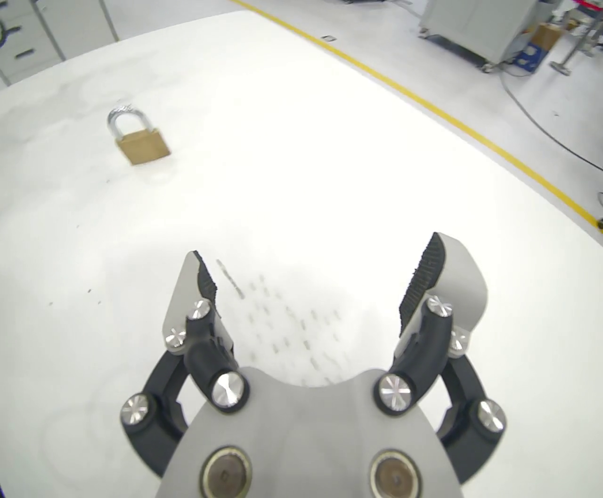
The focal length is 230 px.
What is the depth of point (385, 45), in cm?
217.0
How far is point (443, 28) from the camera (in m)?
2.205
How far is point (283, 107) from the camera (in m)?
0.322
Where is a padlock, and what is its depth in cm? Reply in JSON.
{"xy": [142, 145], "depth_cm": 23.8}
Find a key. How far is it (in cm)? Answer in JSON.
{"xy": [230, 279], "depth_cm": 19.1}
